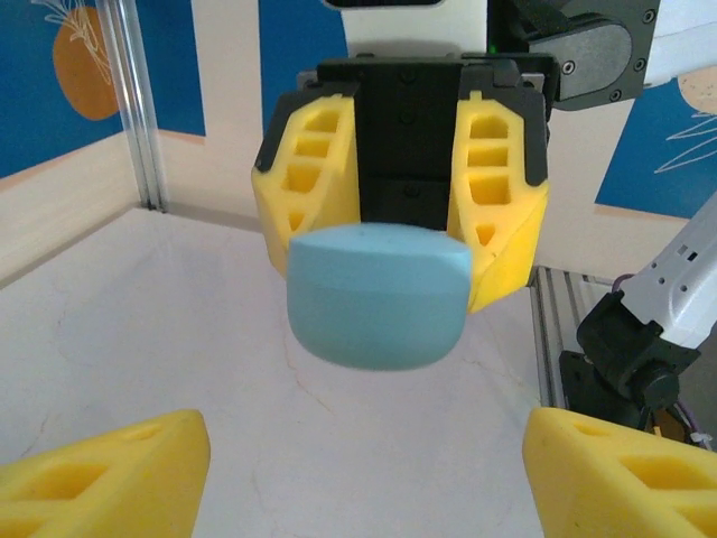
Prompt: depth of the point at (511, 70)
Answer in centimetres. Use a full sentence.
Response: Looking through the camera, the point at (511, 70) is about 14.1 centimetres away.

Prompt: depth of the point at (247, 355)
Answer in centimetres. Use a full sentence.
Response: Looking through the camera, the point at (247, 355) is about 52.1 centimetres away.

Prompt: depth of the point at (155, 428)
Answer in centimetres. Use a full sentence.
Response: Looking through the camera, the point at (155, 428) is about 8.2 centimetres away.

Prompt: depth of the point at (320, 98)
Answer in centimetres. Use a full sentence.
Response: Looking through the camera, the point at (320, 98) is about 14.2 centimetres away.

